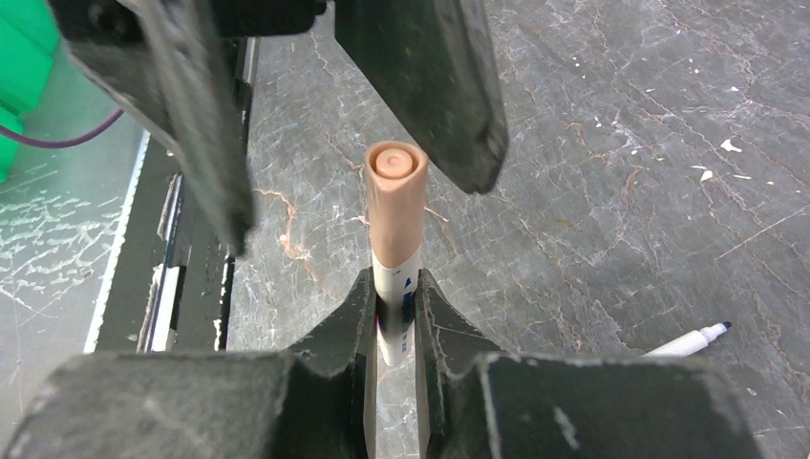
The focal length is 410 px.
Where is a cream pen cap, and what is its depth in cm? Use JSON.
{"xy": [394, 158], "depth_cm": 7.8}
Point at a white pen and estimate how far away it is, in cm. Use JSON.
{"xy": [695, 339], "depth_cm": 20.4}
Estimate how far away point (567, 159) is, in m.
0.28
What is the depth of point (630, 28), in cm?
31.3
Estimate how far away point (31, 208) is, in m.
0.44
